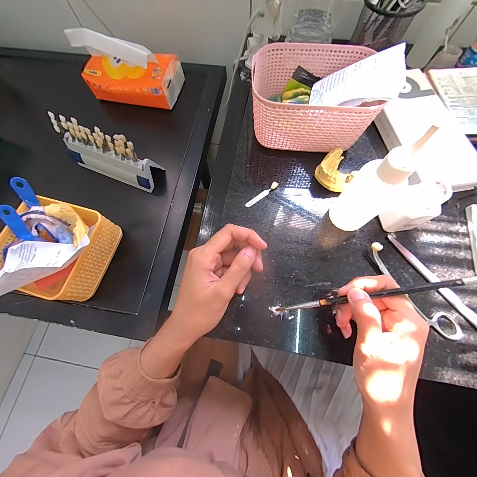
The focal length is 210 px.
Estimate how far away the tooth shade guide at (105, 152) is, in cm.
36.6
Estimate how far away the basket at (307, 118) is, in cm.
31.2
